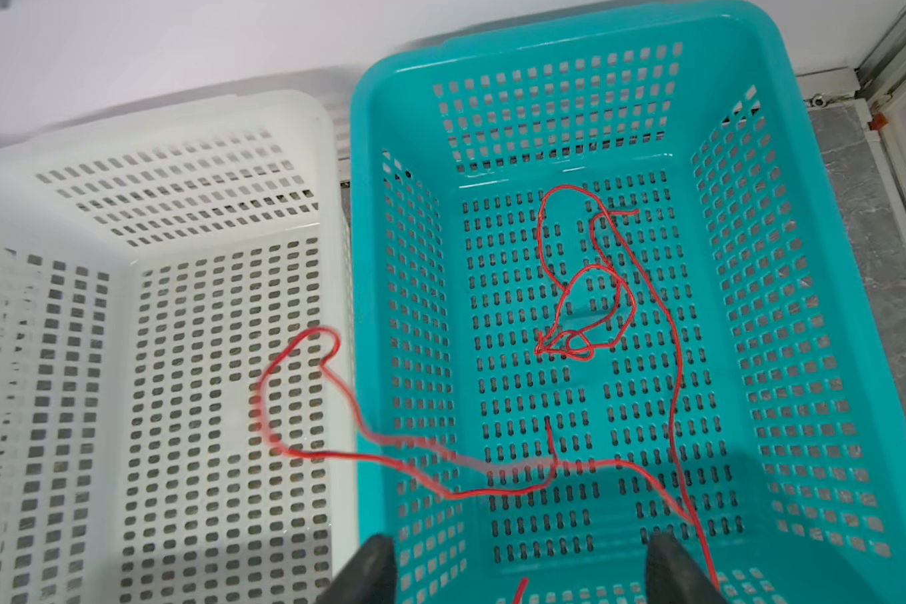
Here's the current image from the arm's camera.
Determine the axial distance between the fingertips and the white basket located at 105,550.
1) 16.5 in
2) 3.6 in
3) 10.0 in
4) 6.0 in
4
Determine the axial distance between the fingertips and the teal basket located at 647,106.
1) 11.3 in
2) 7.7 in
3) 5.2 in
1
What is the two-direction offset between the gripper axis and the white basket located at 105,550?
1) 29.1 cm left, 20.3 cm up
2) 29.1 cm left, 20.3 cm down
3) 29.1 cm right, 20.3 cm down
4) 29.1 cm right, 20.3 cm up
2
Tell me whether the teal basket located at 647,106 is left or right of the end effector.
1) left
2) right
2
